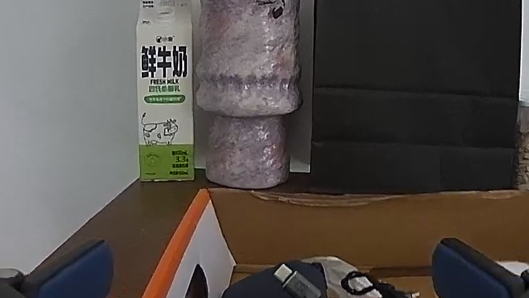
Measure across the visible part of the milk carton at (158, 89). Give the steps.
Real size ≈ 6.9 cm
Edges: (138, 90), (192, 89)
Size in pixels = √((192 − 138)² + (90 − 89)²) = 54 px
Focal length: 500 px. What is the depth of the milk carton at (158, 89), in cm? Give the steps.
Distance = focal length × real size / size in pixels = 500 × 6.9 / 54 = 63.9 cm
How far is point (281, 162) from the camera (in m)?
0.634
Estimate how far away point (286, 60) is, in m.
0.594
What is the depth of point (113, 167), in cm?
74.2
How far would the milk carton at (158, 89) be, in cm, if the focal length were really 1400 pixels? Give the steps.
Distance = focal length × real size / size in pixels = 1400 × 6.9 / 54 = 178.9 cm
